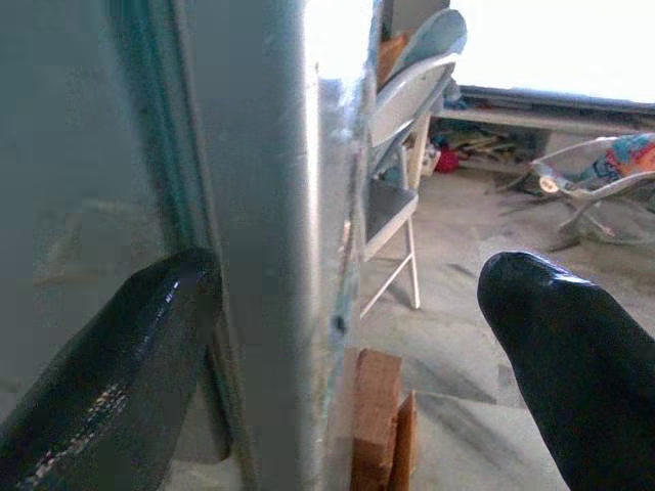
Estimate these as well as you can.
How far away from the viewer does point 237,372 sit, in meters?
0.132
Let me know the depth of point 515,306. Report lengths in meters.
0.088
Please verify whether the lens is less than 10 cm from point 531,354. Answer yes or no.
Yes
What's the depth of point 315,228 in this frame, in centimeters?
10.8
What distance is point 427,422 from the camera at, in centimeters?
97.7
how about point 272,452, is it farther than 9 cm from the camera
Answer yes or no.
Yes
